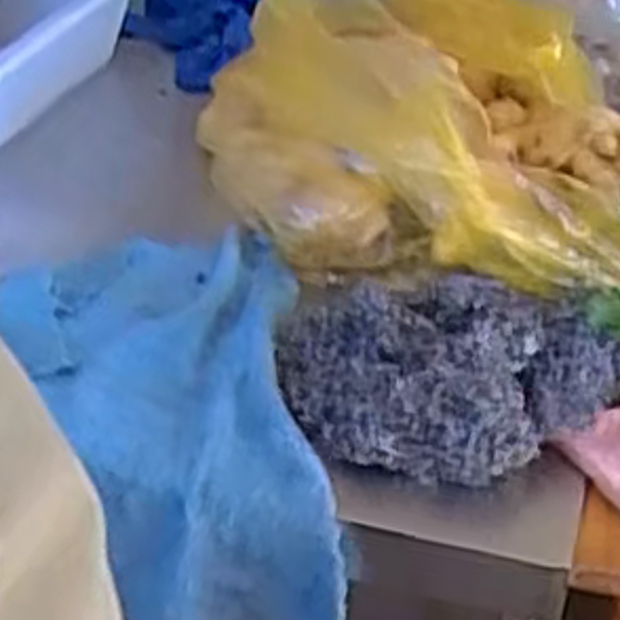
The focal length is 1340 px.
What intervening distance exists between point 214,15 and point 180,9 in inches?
1.65

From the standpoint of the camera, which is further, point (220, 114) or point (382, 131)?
point (220, 114)

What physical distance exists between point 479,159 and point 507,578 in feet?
0.729

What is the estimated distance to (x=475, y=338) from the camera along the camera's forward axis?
2.092 ft

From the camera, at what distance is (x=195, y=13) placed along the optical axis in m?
0.990

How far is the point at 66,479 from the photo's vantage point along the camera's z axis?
0.261 meters

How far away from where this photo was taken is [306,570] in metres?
0.622

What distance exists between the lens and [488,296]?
2.196 feet

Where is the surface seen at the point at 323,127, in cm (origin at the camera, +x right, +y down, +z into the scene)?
(0.8, -10.4, 76.7)

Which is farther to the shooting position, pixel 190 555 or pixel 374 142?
pixel 374 142

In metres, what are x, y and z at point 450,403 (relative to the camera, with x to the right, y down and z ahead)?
(0.064, 0.043, 0.614)

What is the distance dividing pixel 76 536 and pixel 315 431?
1.240 feet

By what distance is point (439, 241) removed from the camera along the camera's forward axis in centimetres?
72.0

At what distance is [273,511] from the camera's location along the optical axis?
61.0cm

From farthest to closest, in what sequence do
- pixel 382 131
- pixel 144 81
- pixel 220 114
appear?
pixel 144 81 → pixel 220 114 → pixel 382 131

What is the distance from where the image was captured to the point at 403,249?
734mm

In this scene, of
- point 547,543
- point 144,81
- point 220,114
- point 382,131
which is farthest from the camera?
point 144,81

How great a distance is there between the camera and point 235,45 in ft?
3.048

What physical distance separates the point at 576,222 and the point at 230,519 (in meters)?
0.233

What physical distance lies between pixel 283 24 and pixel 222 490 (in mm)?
342

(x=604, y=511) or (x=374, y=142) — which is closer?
(x=604, y=511)

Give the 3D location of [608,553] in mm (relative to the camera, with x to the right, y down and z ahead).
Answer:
(133, 109, 593)

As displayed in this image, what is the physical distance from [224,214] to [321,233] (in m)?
0.077
